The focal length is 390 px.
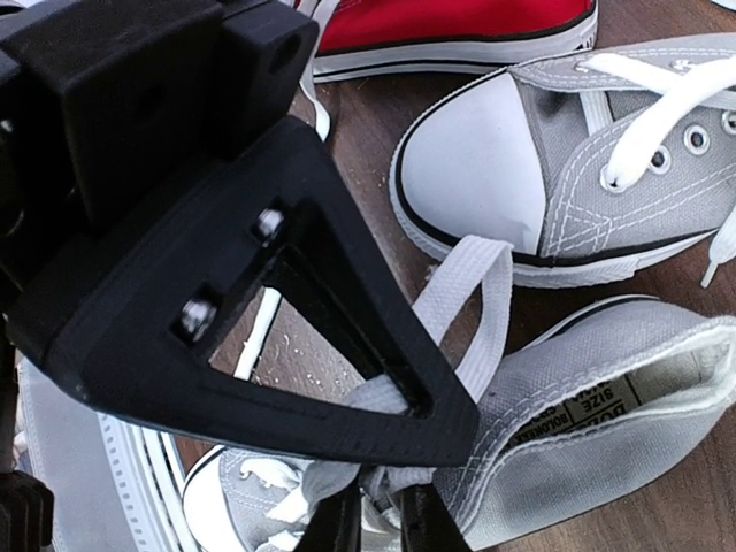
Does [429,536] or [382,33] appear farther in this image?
[382,33]

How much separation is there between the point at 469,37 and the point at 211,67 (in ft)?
0.43

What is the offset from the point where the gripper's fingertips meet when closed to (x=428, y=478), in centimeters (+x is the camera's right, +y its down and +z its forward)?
(1.1, -0.7, -1.1)

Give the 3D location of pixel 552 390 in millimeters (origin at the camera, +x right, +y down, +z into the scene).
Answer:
(40, 26, 78)

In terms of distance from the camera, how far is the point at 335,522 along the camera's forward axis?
0.07m

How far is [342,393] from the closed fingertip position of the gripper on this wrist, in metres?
0.09

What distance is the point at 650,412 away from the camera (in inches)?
3.31

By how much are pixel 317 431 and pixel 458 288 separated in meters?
0.05

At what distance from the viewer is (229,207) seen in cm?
6.1

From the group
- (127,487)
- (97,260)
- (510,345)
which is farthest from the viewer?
(127,487)

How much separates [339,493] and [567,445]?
0.07m

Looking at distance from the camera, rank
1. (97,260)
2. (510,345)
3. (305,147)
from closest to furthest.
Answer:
(97,260) → (305,147) → (510,345)

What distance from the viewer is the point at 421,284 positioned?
169 millimetres

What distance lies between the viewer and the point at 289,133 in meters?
0.07

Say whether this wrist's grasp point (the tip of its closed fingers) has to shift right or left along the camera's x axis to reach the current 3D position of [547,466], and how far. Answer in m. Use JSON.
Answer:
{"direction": "right", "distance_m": 0.049}

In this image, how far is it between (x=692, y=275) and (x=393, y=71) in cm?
16.8

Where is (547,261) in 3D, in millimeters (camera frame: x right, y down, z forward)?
(55, -4, 115)

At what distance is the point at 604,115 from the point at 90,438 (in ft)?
1.59

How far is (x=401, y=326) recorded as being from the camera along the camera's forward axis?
7.8cm

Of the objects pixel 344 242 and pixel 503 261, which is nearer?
pixel 344 242

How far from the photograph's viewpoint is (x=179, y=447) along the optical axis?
236 millimetres

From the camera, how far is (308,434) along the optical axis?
0.06 m

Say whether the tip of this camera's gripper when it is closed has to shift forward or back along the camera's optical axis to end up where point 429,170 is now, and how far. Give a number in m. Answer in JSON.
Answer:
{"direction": "forward", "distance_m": 0.035}

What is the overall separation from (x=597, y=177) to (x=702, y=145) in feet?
0.13

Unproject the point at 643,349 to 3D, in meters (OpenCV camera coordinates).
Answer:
(0.058, 0.016, 0.069)

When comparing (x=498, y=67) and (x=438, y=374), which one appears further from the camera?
(x=498, y=67)

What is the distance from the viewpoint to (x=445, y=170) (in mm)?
124
